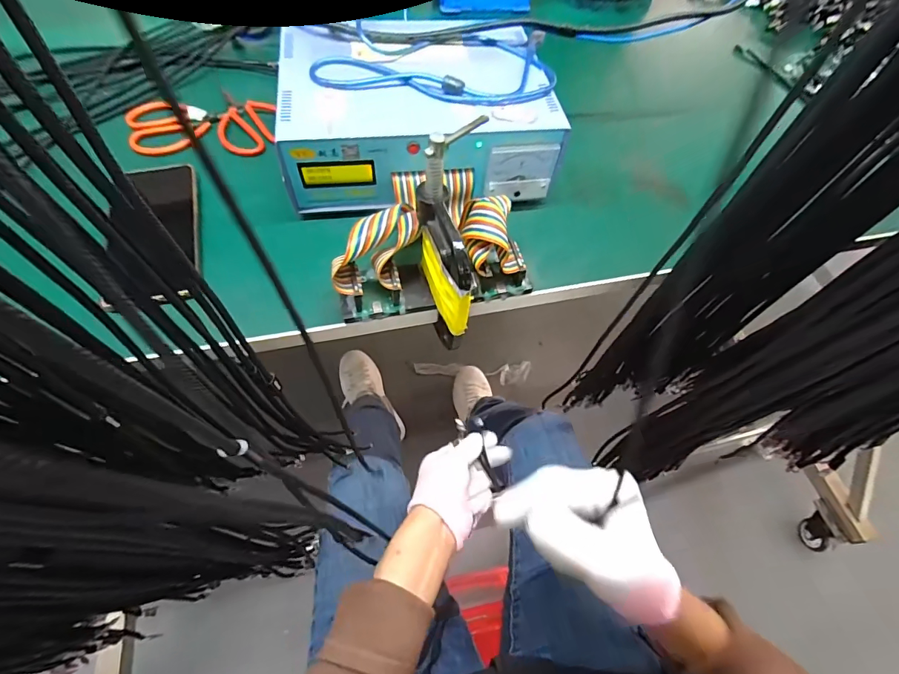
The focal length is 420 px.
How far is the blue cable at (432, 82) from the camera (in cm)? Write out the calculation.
Edge pixels: (309, 73), (555, 74)
Real span ≈ 23.3 cm
Apparent span = sqrt((555 - 309)^2 + (74 - 73)^2) = 246 px
Distance = focal length * real span / apparent span = 420 * 23.3 / 246 = 39.8 cm
